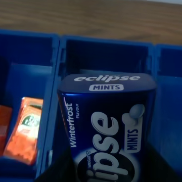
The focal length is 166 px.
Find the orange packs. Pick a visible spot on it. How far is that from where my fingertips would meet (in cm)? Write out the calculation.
Where the fingertips would meet: at (114, 143), depth ≈ 9.9 cm
Orange packs: at (24, 128), depth ≈ 20.7 cm
Forward = object depth - fingertip depth = 20.7 - 9.9 = 10.8 cm
Right of the fingertips ≈ -11.3 cm
Down from the fingertips ≈ 1.5 cm
Distance = sqrt(forward^2 + right^2 + down^2) = sqrt(10.8^2 + (-11.3)^2 + 1.5^2) = 15.7 cm
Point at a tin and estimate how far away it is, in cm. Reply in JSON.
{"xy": [107, 116], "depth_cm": 6.4}
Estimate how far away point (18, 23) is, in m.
0.270
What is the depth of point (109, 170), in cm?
7.3
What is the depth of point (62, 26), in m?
0.274
